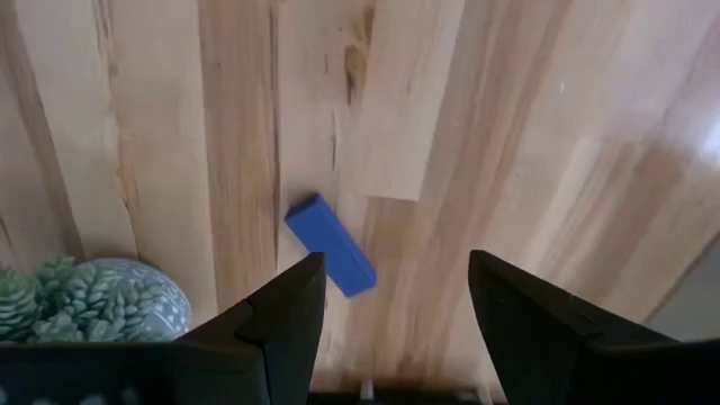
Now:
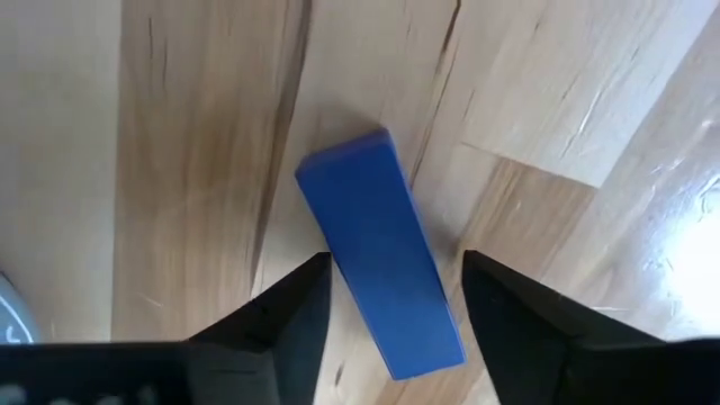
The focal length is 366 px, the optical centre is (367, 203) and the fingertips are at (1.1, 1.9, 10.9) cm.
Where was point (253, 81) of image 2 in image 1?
[261, 184]
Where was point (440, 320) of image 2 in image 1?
[359, 269]
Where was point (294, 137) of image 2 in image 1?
[282, 202]
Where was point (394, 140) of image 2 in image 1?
[323, 196]
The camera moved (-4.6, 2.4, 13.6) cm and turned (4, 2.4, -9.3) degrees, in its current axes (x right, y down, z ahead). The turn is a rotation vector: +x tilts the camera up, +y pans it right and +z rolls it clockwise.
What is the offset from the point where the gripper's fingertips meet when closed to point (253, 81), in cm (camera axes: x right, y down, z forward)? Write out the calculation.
In image 1: (261, 184)
Lens distortion: small
With the camera's turn undone = (261, 184) rotated by (-4, -2.4, 9.3) degrees = (247, 191)
Parallax in y = 191 − 81 = 110 px
Pixels from centre = 191 − 203 = -12 px
Depth = (focal length × move down − pixels from centre × move ahead) ÷ parallax = (366 × 2.4 − (-12) × 13.6) ÷ 110 = (878.4 − (-163.2)) ÷ 110 = 1041.6 ÷ 110 = 9.5 cm
Right of the camera = (x − centre x) × depth ÷ focal length = (253 − 367) × 9.5 ÷ 366 = -3.0 cm
Down from the camera = (y − centre y) × depth ÷ focal length = (81 − 203) × 9.5 ÷ 366 = -3.2 cm
Offset = (right, down, depth) − fingertips = (-3.0, -3.2, 9.5) − (1.1, 1.9, 10.9) = (-4.1, -5.1, -1.4) cm
Between the fingers? no
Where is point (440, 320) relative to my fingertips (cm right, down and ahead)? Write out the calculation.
In image 1: (359, 269)
Lens distortion: small
With the camera's turn undone = (359, 269) rotated by (-4, -2.4, 9.3) degrees = (331, 292)
Parallax in x = 331 − 440 = -109 px
Pixels from centre = 331 − 367 = -36 px
Depth = (focal length × move right − pixels from centre × move ahead) ÷ parallax = (366 × (-4.6) − (-36) × 13.6) ÷ (-109) = (-1683.6 − (-489.6)) ÷ (-109) = -1194 ÷ (-109) = 11.0 cm
Right of the camera = (x − centre x) × depth ÷ focal length = (440 − 367) × 11.0 ÷ 366 = 2.2 cm
Down from the camera = (y − centre y) × depth ÷ focal length = (320 − 203) × 11.0 ÷ 366 = 3.5 cm
Offset = (right, down, depth) − fingertips = (2.2, 3.5, 11.0) − (1.1, 1.9, 10.9) = (1.1, 1.6, 0.1) cm
Between the fingers? maybe
